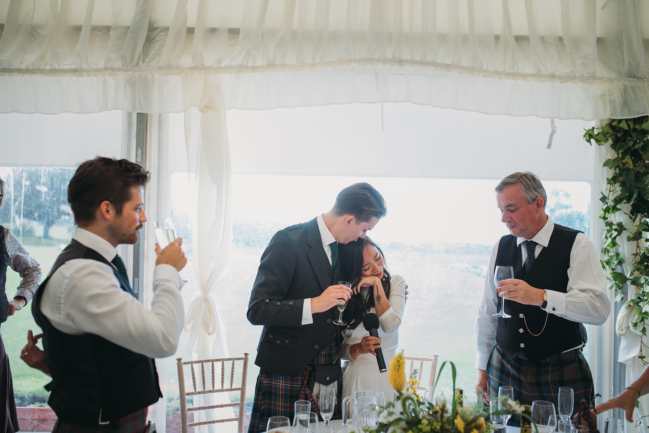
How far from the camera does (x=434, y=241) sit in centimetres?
312

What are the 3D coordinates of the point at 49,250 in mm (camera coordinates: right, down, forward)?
(-1824, 224, 2959)

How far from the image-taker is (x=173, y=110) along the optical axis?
2.73 m

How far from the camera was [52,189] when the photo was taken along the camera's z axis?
117 inches

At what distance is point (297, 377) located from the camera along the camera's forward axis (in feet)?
7.16

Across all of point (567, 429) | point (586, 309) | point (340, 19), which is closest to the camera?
point (567, 429)

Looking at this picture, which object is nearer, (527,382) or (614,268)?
(527,382)

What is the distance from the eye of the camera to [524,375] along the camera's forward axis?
2.26 meters

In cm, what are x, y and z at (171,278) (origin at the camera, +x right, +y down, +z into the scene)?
(-52, 21, 150)

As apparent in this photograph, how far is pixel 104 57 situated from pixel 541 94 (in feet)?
8.76

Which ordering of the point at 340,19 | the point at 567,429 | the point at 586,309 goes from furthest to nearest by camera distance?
1. the point at 340,19
2. the point at 586,309
3. the point at 567,429

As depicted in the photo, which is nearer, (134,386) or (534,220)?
(134,386)

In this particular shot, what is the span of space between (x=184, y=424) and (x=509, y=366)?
1.68 m

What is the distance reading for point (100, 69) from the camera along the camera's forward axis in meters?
2.72

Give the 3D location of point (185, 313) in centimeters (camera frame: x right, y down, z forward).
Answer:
(-91, 64, 293)

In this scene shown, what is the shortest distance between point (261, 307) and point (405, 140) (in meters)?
1.61

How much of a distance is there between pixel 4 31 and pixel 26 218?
3.83 feet

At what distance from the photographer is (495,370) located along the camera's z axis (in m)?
2.40

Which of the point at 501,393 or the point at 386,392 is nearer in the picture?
the point at 501,393

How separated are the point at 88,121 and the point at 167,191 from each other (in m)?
0.71

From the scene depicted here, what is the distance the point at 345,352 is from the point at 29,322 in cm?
218

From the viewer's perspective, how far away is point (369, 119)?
3.08m

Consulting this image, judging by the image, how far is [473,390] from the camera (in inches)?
119
